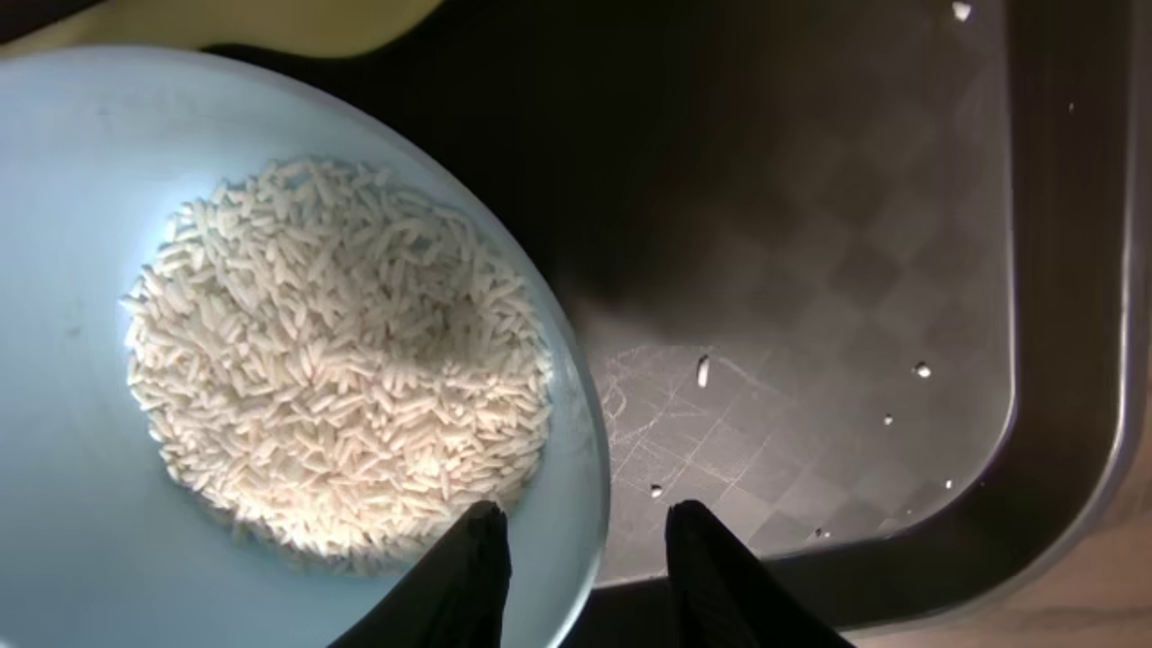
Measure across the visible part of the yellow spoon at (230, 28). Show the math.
Actual span ~ 6.7 cm
Opposite edges: (45, 28), (411, 28)
Span in pixels = 411 - 45 = 366 px
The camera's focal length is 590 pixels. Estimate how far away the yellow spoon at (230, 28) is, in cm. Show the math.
Distance = focal length * actual span / span in pixels = 590 * 6.7 / 366 = 10.8 cm
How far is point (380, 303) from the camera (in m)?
0.117
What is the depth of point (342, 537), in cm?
12.9
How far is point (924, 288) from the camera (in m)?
0.119
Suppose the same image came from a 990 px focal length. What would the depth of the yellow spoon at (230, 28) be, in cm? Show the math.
Distance = focal length * actual span / span in pixels = 990 * 6.7 / 366 = 18.1 cm
